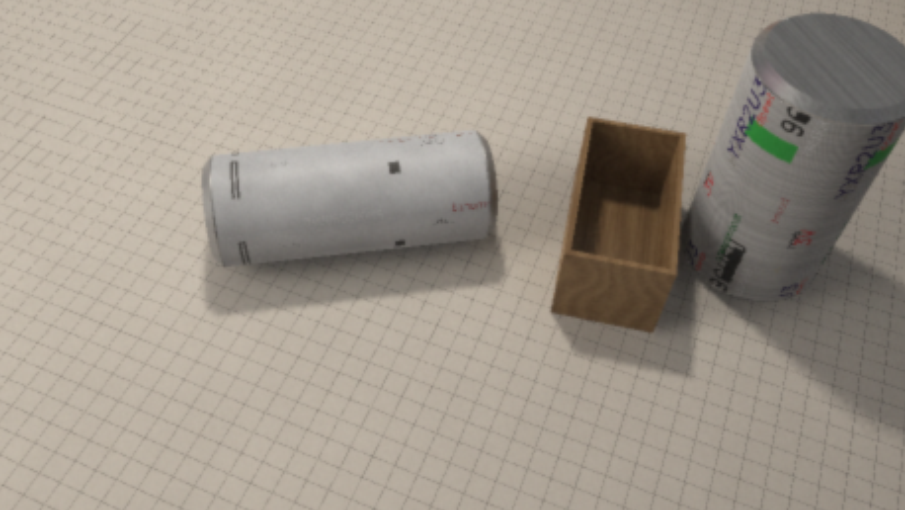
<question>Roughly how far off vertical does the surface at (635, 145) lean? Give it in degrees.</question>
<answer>0°</answer>
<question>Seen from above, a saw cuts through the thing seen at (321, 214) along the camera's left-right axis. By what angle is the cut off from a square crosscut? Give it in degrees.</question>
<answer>77°</answer>
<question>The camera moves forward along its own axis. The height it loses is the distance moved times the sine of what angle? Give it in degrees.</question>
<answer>52°</answer>
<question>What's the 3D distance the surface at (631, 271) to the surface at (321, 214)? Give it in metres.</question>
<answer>0.139 meters</answer>
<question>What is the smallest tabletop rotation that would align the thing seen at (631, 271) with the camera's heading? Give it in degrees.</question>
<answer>9°</answer>
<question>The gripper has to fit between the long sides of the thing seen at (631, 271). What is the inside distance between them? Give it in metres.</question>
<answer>0.042 meters</answer>
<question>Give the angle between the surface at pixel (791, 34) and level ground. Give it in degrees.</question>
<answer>0°</answer>
